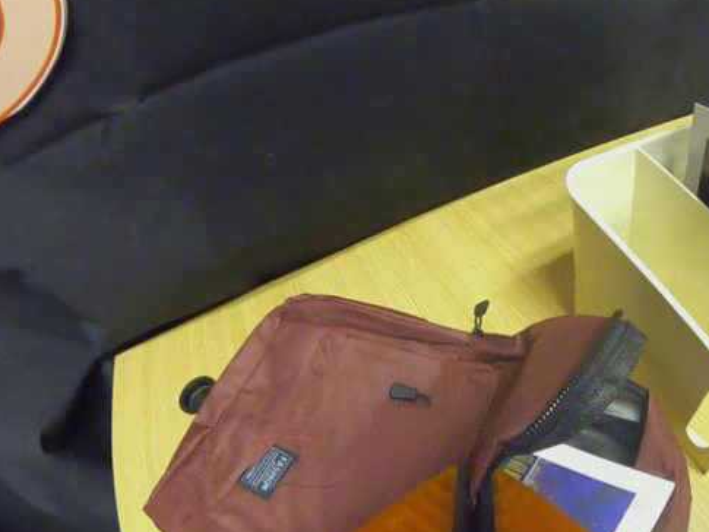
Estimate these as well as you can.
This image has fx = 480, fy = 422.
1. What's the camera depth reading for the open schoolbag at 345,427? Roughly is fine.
35 cm
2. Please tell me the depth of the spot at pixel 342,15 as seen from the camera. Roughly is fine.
36 cm
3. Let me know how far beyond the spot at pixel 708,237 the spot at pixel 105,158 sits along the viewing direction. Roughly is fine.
10 cm
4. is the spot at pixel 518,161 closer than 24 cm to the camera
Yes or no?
No
